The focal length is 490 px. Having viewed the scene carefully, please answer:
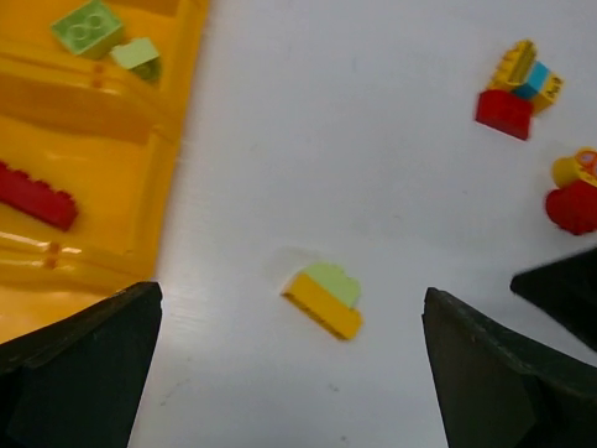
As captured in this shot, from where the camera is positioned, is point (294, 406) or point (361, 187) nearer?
point (294, 406)

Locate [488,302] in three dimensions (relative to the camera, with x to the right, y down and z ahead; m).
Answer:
(0.178, 0.073, 0.446)

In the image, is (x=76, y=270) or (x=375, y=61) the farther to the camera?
(x=375, y=61)

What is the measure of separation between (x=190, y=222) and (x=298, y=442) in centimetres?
19.6

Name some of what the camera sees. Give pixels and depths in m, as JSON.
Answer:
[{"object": "red brick", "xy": [22, 194], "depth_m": 0.342}]

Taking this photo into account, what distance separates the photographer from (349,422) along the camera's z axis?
1.282 ft

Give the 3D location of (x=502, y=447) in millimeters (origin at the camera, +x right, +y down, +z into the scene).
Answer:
(37, 41, 86)

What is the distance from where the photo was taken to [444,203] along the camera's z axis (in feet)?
1.503

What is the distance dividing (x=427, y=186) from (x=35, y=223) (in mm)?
334

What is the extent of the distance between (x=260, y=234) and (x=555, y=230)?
30.1cm

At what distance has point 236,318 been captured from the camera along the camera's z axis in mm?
388

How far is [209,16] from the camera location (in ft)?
1.454

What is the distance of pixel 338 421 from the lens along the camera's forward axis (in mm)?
389

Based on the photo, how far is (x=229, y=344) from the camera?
383mm

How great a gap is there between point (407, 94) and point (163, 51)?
229 millimetres

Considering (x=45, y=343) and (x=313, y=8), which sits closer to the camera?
(x=45, y=343)

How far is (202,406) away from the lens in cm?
36.7

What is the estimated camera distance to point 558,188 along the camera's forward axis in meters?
0.492
